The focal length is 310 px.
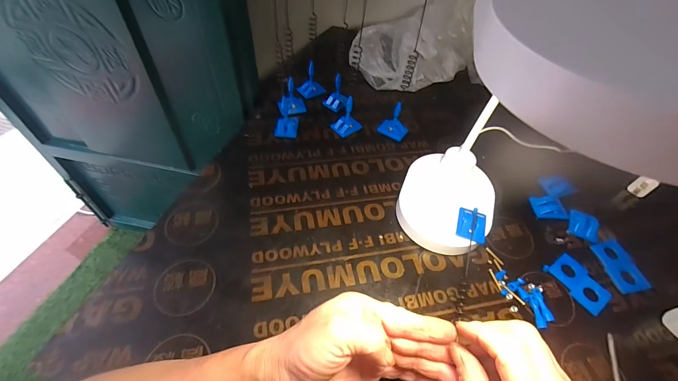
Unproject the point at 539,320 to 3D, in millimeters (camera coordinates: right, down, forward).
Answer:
(216, 140, 338)

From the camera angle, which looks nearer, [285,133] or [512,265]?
[512,265]

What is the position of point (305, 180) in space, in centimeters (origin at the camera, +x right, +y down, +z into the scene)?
(-4.8, -1.4, 45.0)

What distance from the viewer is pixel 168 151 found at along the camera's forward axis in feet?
2.84

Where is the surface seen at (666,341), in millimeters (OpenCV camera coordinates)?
(354, 164, 340)

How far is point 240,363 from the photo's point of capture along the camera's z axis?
0.767 feet

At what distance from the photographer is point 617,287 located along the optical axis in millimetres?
377

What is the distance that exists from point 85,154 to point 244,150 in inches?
32.21

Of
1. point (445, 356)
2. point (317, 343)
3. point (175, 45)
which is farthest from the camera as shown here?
point (175, 45)

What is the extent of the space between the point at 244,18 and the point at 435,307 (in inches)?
23.23

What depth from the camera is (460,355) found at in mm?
238

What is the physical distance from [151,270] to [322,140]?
0.29m

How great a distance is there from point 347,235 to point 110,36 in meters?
0.64

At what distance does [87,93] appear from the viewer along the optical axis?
30.07 inches

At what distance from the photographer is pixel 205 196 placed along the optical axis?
16.48 inches

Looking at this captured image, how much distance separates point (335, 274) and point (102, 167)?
3.415ft

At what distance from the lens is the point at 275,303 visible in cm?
33.9

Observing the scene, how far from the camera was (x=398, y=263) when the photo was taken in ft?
1.24

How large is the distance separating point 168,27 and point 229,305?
1.919 feet

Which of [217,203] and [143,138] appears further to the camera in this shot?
[143,138]

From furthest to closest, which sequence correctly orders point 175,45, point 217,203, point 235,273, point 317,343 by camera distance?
point 175,45
point 217,203
point 235,273
point 317,343

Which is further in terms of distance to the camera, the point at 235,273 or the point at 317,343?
the point at 235,273

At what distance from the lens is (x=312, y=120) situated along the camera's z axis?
0.54m
